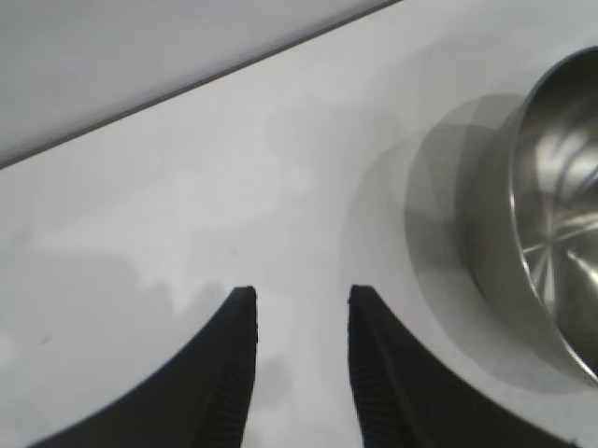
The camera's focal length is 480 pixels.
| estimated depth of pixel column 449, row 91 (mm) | 367 |
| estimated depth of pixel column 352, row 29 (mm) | 351 |
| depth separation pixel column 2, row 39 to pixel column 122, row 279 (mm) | 68 |
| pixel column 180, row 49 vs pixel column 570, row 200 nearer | pixel column 180, row 49 |
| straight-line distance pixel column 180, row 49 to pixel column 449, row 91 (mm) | 202 |
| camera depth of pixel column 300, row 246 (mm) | 300 |
